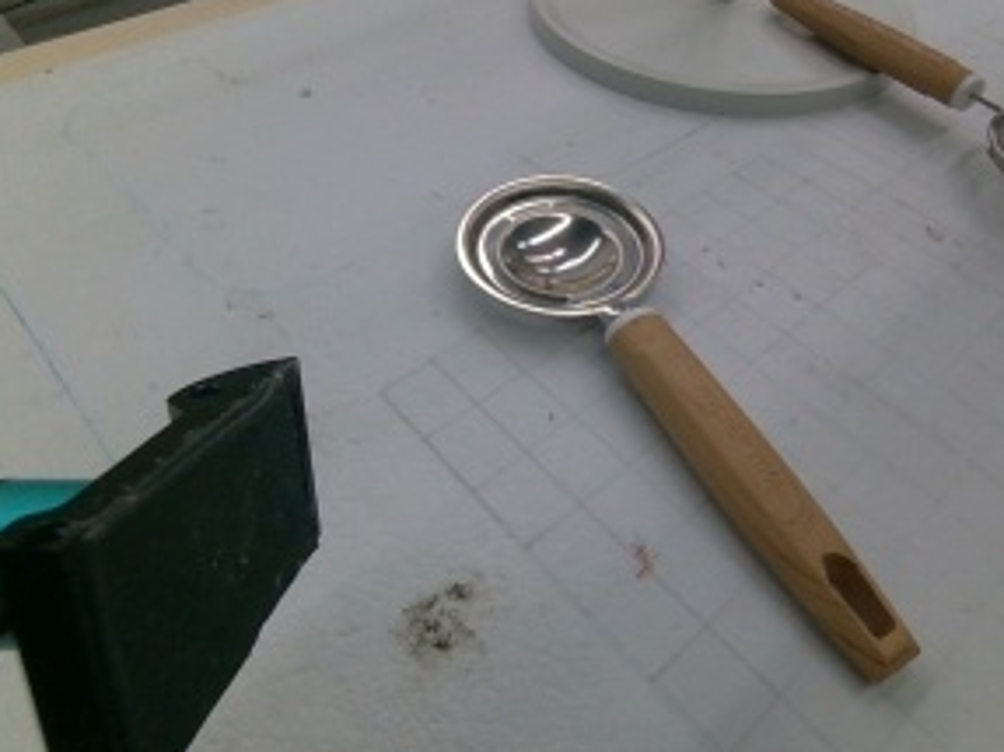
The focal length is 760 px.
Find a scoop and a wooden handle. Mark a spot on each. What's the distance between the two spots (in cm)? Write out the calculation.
Scoop: pixel (557, 246), depth: about 27.0 cm
Wooden handle: pixel (771, 508), depth: about 20.0 cm
Offset in the image plane: about 9.9 cm
Depth offset = 27.0 - 20.0 = 7.0 cm
Straight-line distance = sqrt(offset in the image plane^2 + depth offset^2) = sqrt(9.9^2 + 7.0^2) = 12.1 cm
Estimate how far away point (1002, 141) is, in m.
0.335
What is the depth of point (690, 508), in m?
0.217
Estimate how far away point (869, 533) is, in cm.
21.5
